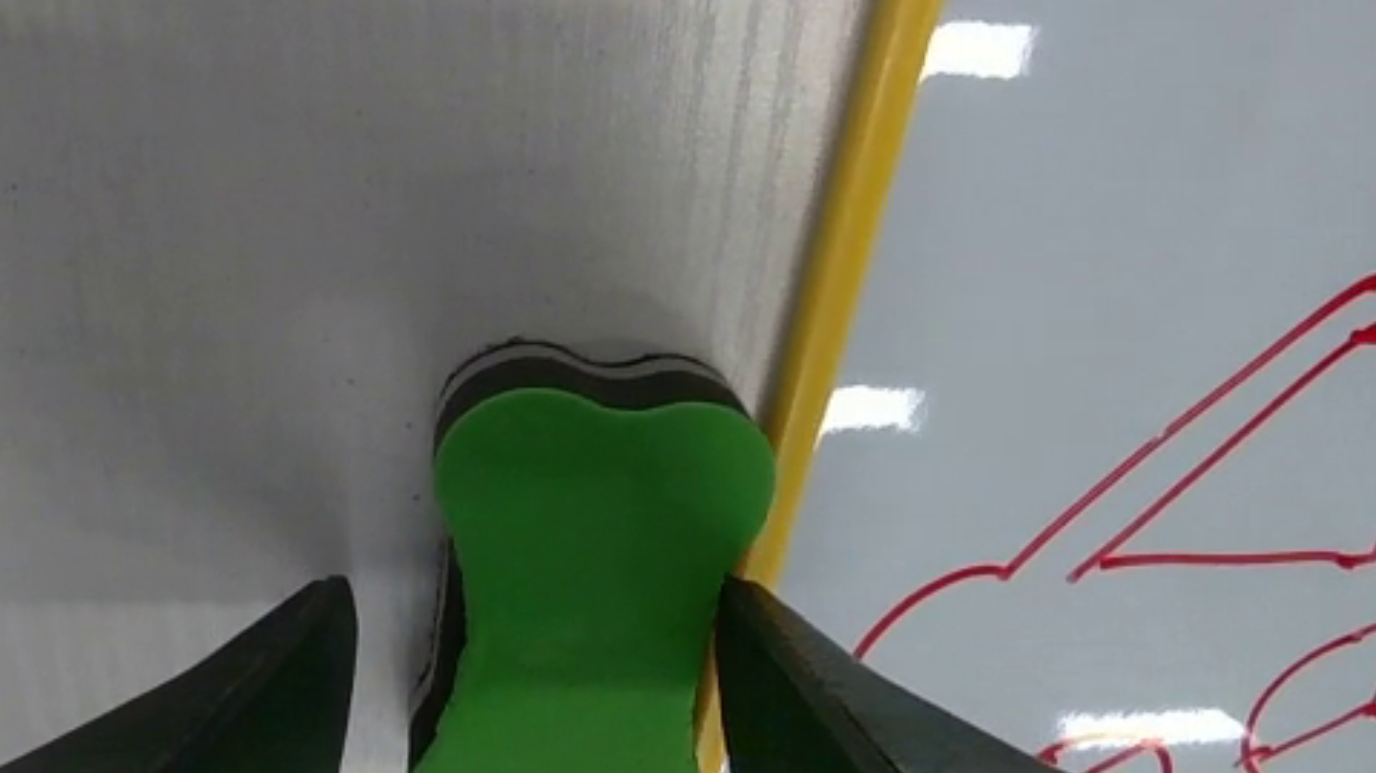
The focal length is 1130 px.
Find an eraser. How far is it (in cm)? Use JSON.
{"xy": [581, 633], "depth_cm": 14.6}
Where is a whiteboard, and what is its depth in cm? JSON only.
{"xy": [1170, 199], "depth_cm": 14.5}
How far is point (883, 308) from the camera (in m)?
0.150
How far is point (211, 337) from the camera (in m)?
0.148
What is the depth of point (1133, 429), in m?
0.160
